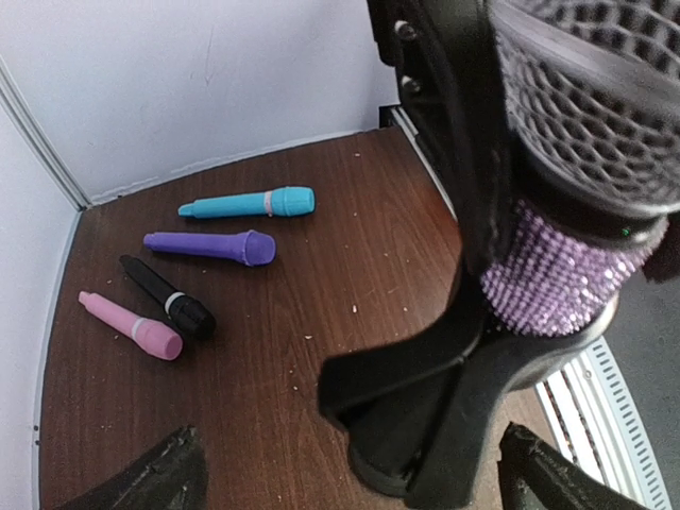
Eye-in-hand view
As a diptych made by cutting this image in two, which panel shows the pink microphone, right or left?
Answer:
left
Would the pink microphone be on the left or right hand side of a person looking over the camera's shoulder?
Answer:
left
